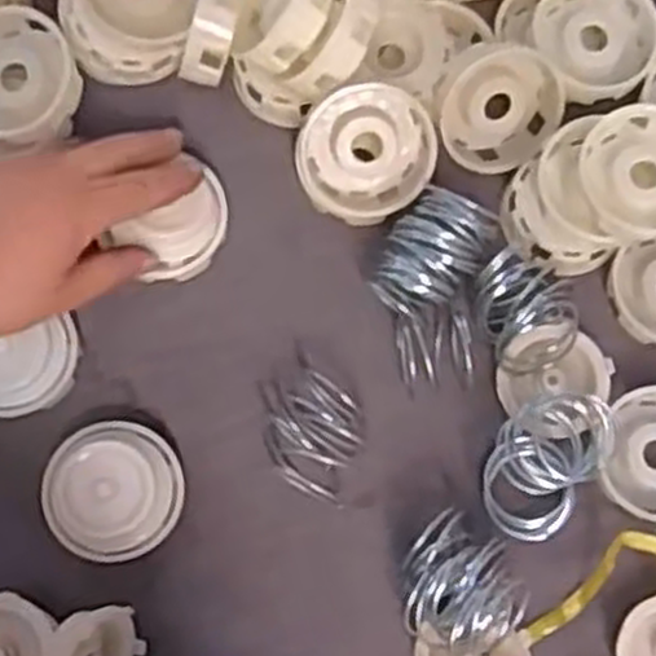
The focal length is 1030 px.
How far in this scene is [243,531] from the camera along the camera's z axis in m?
0.468

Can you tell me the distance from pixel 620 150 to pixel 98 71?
24.7 cm

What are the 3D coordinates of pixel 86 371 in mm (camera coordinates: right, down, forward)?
(-114, 21, 489)

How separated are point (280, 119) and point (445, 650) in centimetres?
26.2

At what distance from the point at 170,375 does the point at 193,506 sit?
2.48 inches

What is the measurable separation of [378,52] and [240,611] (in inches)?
10.70

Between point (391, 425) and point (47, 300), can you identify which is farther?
point (391, 425)

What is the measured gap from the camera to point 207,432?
0.484 meters

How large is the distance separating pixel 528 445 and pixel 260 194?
0.583ft

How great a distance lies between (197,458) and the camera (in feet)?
1.579

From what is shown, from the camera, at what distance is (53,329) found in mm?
464

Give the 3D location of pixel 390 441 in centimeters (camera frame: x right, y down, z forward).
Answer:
(2.9, 5.3, 47.4)

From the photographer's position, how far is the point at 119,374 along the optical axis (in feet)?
1.607

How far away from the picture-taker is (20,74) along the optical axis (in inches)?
19.71

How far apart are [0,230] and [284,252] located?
5.39 inches

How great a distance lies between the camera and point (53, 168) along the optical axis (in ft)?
1.435

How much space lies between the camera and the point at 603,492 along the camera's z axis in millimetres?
466

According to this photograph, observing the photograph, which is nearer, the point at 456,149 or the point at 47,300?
the point at 47,300

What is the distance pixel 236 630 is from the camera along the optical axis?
45.9 centimetres

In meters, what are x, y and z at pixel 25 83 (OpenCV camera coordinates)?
(-0.143, -0.115, 0.498)

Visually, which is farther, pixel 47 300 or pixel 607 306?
pixel 607 306
